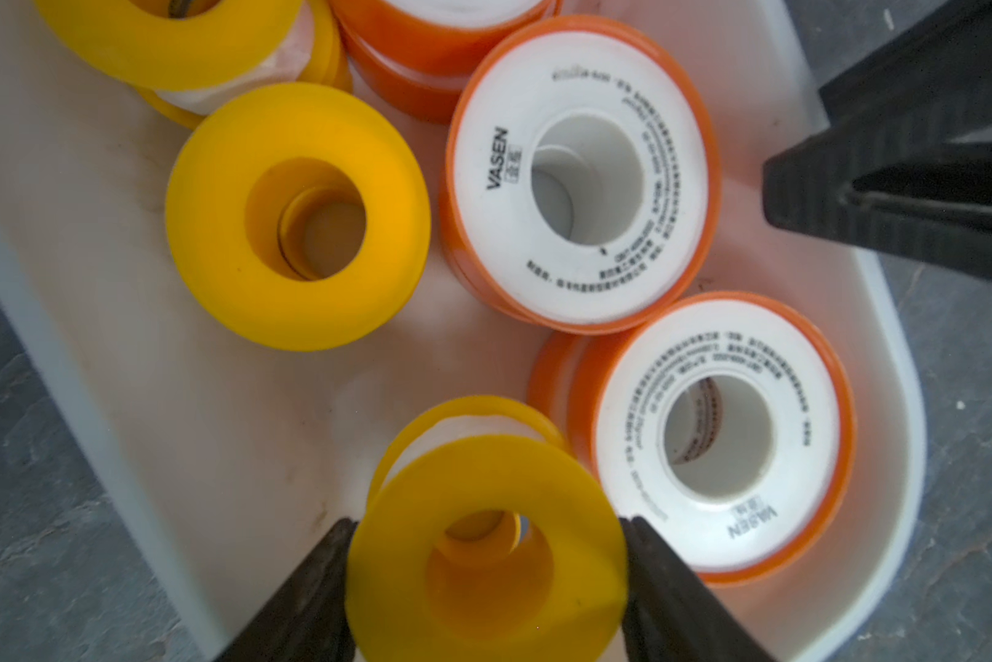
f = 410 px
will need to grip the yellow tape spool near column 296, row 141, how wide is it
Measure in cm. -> 5.8 centimetres
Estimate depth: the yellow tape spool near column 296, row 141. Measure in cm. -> 9.6 centimetres
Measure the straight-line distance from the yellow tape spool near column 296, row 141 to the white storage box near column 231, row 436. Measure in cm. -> 6.7 centimetres
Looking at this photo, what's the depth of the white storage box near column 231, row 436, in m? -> 0.097 metres
